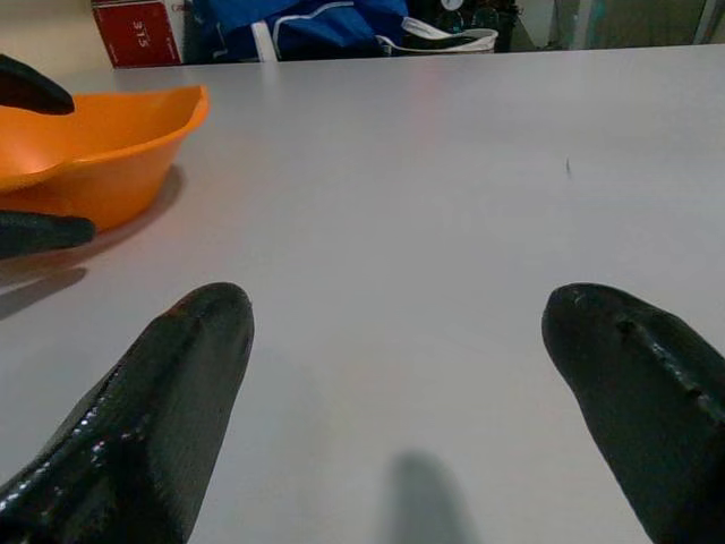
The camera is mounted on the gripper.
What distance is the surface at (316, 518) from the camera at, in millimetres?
It's roughly 125 mm from the lens.
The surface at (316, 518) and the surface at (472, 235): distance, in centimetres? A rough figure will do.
About 16 cm, straight-line.
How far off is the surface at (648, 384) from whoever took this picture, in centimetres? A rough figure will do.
It's about 7 cm away.
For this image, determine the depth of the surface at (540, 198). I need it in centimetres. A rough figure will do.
About 27 cm from the camera.
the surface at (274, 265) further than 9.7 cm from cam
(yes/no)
yes
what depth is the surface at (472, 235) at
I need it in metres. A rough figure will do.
0.24 m or so.
